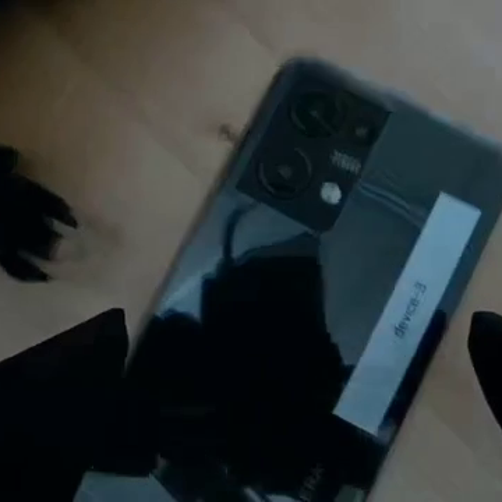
After a 1 cm push forward along its pointing axis, is the end effector still shy of the dark phone seen at [340, 279]? Format: JSON
=> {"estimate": true}
State whether the dark phone seen at [340, 279] appears left or right of the gripper. Format: JSON
=> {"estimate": "right"}
